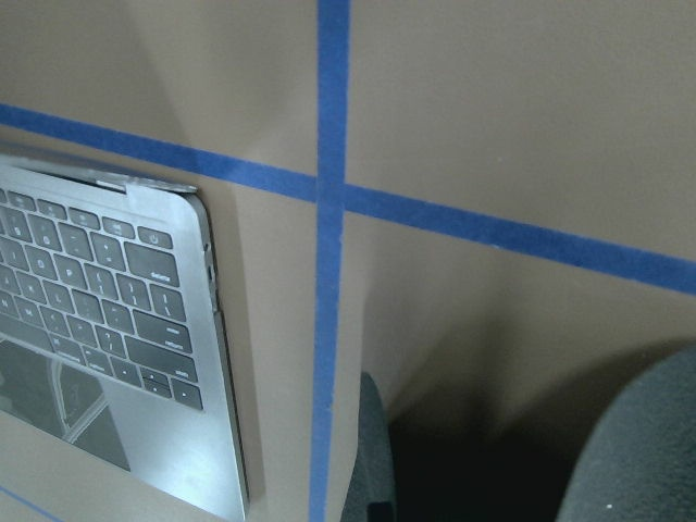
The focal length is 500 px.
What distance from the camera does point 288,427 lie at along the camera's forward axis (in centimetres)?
24.3

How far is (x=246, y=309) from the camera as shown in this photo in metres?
0.214

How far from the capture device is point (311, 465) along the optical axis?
0.252m

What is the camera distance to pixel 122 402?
10.99 inches

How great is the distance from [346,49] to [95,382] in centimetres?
23.5

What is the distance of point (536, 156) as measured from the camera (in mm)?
136

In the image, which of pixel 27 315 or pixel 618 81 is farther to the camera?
pixel 27 315

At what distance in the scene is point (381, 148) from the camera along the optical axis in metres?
0.153

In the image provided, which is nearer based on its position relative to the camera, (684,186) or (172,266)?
(684,186)

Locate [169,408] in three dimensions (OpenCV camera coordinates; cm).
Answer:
(-9.3, 7.8, 26.1)

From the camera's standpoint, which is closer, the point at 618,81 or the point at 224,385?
the point at 618,81

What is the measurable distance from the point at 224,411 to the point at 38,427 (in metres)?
0.198

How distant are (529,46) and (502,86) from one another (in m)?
0.011

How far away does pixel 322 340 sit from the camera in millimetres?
204

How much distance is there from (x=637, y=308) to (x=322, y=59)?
117 mm

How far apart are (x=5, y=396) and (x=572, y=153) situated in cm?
38.8

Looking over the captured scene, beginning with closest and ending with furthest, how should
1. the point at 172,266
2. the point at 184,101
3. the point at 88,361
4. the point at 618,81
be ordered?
the point at 618,81
the point at 184,101
the point at 172,266
the point at 88,361

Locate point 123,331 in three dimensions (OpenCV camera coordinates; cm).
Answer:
(-10.9, 3.5, 24.3)

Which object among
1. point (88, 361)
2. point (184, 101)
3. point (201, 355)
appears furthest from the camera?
point (88, 361)

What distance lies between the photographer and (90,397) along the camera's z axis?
0.292 m

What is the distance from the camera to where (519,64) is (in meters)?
0.127

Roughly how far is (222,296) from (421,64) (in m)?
0.128

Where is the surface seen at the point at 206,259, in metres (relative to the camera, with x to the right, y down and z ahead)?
(-0.056, 0.000, 0.197)
